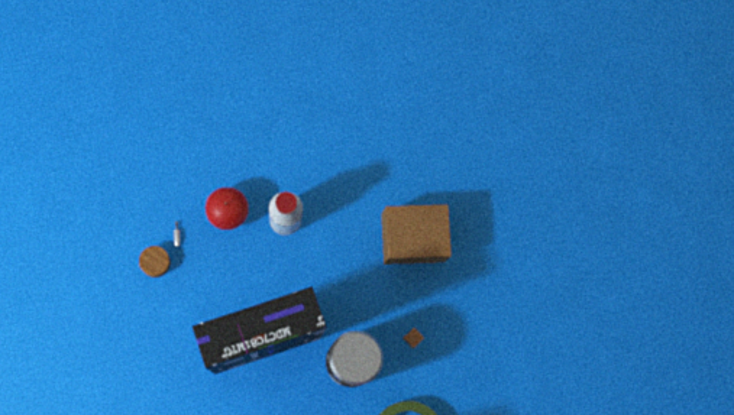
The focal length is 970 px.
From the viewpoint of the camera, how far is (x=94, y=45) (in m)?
1.479

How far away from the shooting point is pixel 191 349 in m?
1.395

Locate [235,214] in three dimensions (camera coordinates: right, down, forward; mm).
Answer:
(-190, 10, 1388)

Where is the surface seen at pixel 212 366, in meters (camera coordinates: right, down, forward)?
(-0.196, 0.202, 1.208)

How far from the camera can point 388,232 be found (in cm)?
139.8

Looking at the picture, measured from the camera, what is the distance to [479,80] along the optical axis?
1523 mm

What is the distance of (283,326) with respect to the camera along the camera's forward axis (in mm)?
1213

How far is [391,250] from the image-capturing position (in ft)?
4.569

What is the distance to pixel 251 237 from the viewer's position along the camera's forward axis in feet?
4.716

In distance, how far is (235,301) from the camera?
1.415 meters

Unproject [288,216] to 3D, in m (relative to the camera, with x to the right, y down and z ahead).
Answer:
(-0.109, 0.012, 1.346)

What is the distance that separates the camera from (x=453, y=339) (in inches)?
56.44
